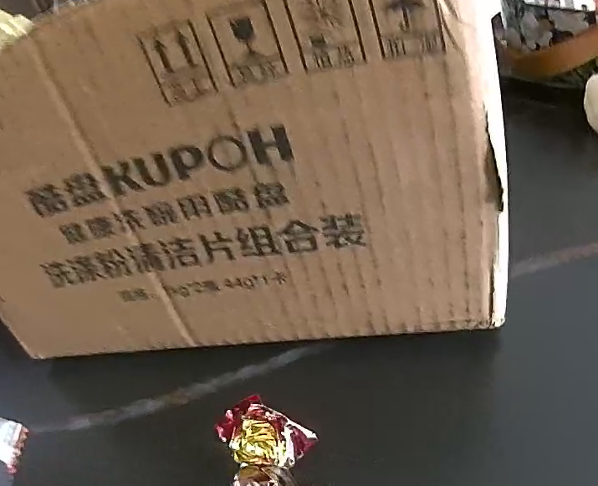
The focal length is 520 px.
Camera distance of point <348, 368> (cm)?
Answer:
19.7
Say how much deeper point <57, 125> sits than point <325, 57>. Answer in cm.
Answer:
2.2
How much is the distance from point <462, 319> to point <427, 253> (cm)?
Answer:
3.4
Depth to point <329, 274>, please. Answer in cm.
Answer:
18.2
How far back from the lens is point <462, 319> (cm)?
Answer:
18.5
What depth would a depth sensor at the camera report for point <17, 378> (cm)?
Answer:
24.8
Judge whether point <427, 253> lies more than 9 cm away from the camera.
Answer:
Yes
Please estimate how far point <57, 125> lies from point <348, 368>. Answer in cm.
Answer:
14.0
